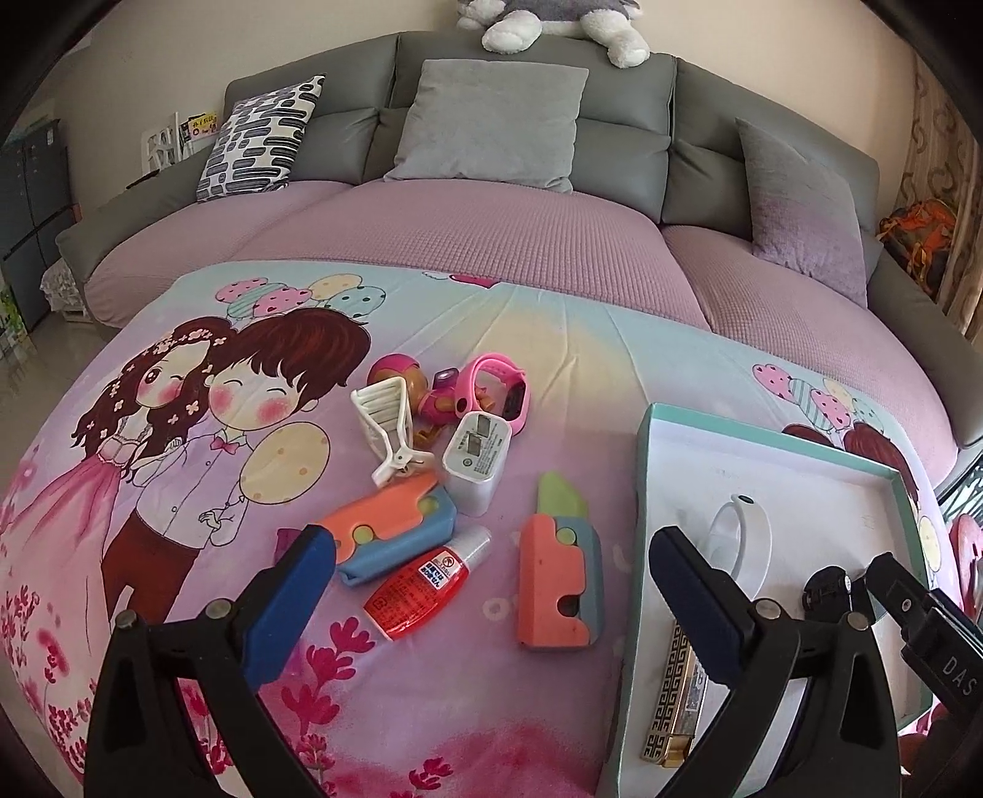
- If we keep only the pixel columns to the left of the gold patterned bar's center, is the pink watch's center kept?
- yes
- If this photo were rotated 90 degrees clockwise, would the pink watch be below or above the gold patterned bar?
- above
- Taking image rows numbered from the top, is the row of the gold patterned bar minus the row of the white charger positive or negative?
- positive
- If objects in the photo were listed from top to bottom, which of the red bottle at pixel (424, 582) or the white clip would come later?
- the red bottle
